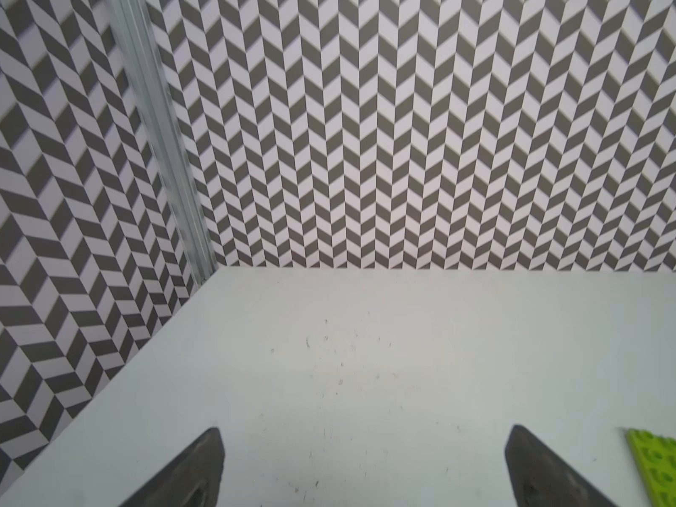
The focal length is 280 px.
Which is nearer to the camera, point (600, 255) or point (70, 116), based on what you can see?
point (70, 116)

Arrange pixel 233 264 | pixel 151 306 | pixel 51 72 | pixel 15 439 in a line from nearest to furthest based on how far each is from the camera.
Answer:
pixel 15 439 → pixel 51 72 → pixel 151 306 → pixel 233 264

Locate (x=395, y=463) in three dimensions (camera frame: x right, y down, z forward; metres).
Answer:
(0.045, 0.154, 0.211)

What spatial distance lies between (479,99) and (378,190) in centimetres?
17.9

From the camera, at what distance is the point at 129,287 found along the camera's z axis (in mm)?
384

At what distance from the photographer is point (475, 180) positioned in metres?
0.441

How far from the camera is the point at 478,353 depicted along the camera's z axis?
30.0 centimetres

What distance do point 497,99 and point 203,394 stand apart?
49.6 centimetres

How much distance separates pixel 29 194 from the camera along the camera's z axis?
281 millimetres

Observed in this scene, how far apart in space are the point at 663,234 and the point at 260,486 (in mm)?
662

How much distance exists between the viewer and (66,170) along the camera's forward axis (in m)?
0.314

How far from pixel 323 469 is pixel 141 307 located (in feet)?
1.103

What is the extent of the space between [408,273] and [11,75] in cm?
46.6

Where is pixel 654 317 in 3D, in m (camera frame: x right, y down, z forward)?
(0.399, 0.074, 0.333)

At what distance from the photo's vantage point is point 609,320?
1.092 ft

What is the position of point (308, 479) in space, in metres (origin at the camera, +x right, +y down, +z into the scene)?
(-0.022, 0.161, 0.206)

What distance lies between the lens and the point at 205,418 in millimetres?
254

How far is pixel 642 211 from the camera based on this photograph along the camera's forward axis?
1.410 feet

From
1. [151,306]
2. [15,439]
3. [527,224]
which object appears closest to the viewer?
[15,439]

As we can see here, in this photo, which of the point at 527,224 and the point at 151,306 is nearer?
the point at 151,306

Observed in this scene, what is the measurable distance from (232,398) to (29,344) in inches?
7.55

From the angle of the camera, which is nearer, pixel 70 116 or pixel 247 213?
pixel 70 116

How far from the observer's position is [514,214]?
0.454m
